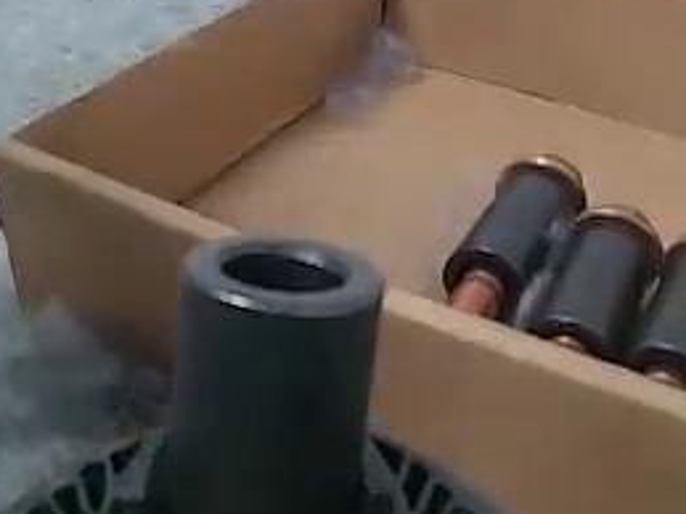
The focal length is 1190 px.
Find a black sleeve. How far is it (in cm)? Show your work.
Pixel: (266, 417)
Edge pixels: (166, 435), (364, 451)
Span in the image = sqrt((364 - 166)**2 + (451 - 435)**2) = 199 px
Real span ~ 1.8 cm
Distance from the camera = focal length * real span / span in the image = 1190 * 1.8 / 199 = 10.8 cm
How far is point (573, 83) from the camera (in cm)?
31.1
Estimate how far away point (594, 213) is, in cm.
24.1
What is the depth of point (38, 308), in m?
0.236
